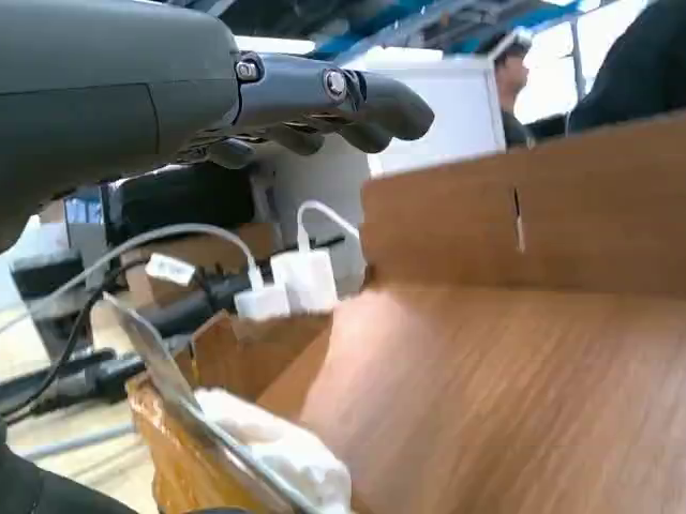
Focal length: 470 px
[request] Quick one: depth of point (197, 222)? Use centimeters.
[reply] Point (197, 222) sits about 70.8 cm away.
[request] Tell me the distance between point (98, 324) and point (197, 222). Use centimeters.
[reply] Best guess: 21.1 cm.
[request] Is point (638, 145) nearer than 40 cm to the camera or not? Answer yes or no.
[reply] Yes.
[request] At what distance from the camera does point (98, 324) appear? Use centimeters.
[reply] Roughly 64.4 cm from the viewpoint.
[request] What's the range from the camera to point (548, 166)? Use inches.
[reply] About 8.0 in from the camera.
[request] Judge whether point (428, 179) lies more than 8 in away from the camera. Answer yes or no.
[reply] Yes.
